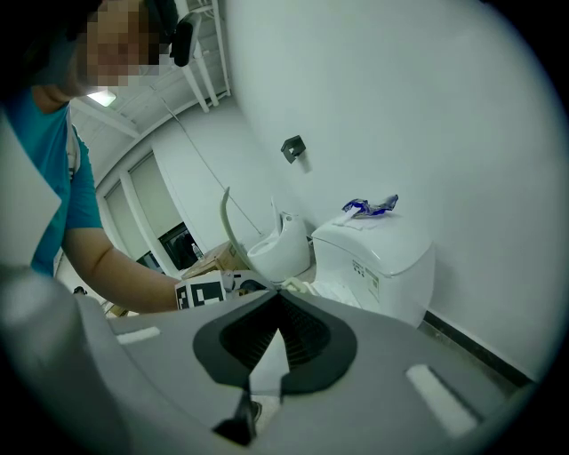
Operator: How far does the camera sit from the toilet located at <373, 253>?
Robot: 229 mm
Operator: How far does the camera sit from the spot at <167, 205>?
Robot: 1777 mm
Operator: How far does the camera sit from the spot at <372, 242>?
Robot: 244 mm
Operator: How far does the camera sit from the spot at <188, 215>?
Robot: 1764 mm
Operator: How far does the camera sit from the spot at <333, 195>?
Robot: 795 mm
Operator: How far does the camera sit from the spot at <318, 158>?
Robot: 743 mm
